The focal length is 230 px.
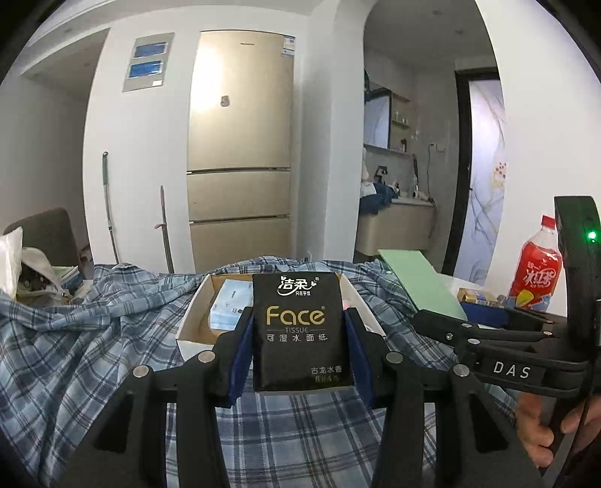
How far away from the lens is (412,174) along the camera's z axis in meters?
2.01

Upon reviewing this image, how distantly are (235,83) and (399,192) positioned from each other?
5.648 feet

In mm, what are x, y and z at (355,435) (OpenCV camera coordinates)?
(51, 168, 159)

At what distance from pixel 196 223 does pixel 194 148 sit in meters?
0.37

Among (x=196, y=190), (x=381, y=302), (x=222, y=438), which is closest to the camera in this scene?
(x=222, y=438)

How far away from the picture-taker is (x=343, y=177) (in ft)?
4.39

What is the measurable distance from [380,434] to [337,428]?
0.137ft

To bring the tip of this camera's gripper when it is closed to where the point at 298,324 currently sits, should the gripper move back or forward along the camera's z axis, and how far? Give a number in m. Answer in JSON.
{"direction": "back", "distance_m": 0.022}

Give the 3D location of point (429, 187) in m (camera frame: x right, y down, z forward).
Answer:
(1.224, -0.629, 1.895)

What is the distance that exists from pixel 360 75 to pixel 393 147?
0.89m

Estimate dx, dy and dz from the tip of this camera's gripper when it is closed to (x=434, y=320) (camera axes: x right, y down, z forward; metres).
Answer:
(0.094, 0.012, 0.008)

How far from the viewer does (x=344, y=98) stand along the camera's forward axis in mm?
1164

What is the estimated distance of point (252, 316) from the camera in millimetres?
109

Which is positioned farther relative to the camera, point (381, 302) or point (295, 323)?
point (381, 302)

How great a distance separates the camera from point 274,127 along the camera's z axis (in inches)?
40.48

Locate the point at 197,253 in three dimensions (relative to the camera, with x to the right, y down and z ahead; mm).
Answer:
(-528, 4, 1096)

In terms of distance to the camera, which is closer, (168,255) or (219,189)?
(219,189)

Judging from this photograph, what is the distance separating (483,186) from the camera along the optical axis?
1.39m

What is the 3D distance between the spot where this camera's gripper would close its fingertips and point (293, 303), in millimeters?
19

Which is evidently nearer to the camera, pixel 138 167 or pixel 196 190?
pixel 196 190

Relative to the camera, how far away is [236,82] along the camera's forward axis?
87.5 cm

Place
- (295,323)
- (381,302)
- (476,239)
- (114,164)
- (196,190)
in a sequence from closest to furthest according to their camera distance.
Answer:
(295,323)
(381,302)
(196,190)
(114,164)
(476,239)

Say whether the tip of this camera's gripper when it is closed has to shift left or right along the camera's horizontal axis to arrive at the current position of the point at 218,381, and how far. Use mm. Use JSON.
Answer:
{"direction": "left", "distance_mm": 28}

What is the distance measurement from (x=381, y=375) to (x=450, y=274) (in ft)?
7.24

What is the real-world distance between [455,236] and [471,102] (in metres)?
1.25

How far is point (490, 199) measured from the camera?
1.35 meters

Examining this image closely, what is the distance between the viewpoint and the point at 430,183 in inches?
73.60
